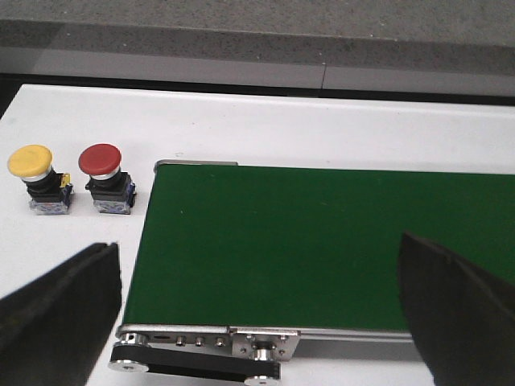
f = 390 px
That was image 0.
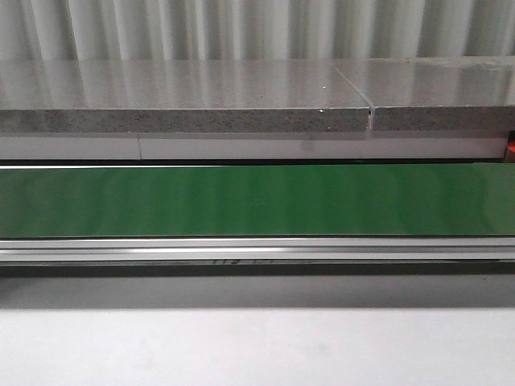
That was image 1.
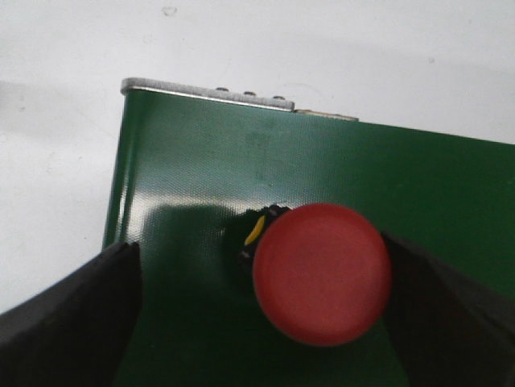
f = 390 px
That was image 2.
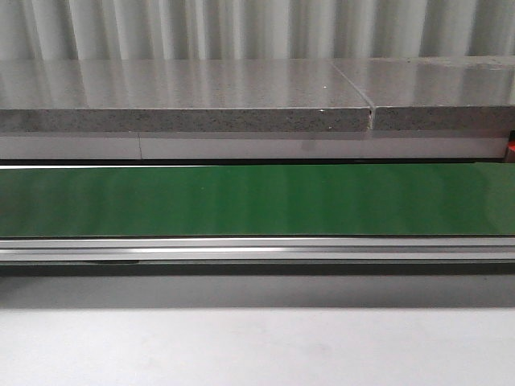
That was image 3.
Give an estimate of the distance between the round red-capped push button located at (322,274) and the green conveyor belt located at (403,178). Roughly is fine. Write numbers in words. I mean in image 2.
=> Ten centimetres
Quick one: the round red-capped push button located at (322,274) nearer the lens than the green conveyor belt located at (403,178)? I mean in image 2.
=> Yes
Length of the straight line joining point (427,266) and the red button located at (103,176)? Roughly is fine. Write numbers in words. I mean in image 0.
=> Thirty-three centimetres
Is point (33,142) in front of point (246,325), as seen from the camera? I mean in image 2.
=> No
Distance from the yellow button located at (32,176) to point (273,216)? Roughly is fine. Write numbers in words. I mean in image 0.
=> Twenty-two centimetres
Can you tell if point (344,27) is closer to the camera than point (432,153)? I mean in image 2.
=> No
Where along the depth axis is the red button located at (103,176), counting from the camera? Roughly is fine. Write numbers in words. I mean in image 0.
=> Thirty-seven centimetres
